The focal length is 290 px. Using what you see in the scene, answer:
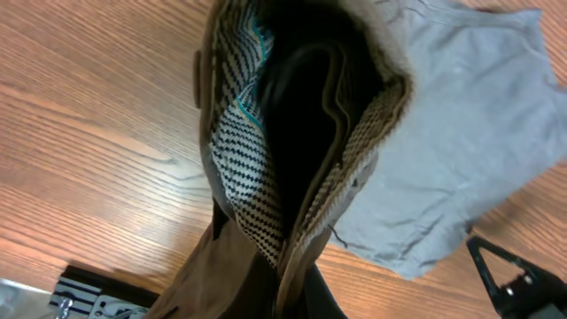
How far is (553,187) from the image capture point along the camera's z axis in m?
0.378

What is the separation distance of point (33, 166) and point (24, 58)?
12.0 cm

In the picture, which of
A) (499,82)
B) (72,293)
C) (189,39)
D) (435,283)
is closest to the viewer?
(189,39)

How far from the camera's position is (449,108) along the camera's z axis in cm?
32.7

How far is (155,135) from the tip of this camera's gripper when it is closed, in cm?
27.2

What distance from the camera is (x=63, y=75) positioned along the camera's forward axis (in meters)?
0.289

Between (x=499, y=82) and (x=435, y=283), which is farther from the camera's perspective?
(x=435, y=283)

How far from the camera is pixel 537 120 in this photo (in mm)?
339

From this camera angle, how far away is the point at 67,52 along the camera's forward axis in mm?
281

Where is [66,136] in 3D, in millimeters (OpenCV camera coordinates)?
(-240, -27, 313)

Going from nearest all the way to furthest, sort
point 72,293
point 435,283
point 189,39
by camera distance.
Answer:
point 189,39
point 72,293
point 435,283

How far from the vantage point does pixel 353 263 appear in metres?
0.409

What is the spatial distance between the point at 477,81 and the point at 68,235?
20.68 inches

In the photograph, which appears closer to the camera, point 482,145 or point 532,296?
point 532,296

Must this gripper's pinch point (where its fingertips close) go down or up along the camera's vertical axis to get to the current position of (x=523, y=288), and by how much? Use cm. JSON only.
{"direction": "down", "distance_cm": 9.8}

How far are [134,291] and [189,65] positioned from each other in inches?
12.90

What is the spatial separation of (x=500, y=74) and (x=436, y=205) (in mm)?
170

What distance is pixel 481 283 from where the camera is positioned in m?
0.441

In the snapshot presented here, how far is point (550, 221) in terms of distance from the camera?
401 millimetres

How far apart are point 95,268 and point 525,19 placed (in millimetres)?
592

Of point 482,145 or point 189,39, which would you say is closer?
point 189,39

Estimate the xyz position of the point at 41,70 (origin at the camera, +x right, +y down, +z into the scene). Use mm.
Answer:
(-245, -90, 286)

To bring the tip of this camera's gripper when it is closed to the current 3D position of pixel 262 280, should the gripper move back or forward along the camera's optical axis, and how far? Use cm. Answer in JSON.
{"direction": "back", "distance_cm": 2.6}

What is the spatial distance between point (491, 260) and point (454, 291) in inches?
3.08

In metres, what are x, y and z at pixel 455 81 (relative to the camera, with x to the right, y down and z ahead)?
(0.190, -0.087, 0.315)

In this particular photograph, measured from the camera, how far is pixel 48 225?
0.356m

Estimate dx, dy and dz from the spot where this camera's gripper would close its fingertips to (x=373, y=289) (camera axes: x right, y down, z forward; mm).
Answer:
(136, 161, 337)
